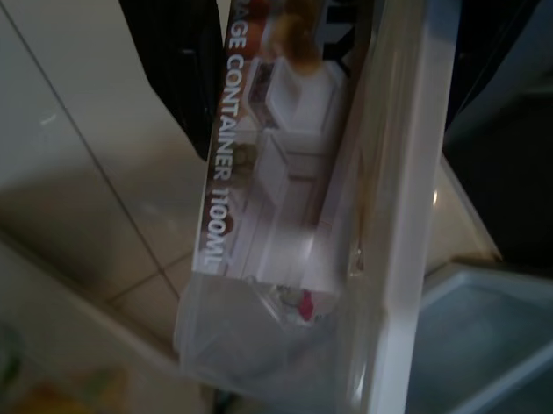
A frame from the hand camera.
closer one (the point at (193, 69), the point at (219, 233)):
the point at (193, 69)
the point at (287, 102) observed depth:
0.08m
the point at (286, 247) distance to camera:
0.09m
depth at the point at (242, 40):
0.08m
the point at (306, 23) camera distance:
0.08m
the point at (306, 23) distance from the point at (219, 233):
0.06m
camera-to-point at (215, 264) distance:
0.10m
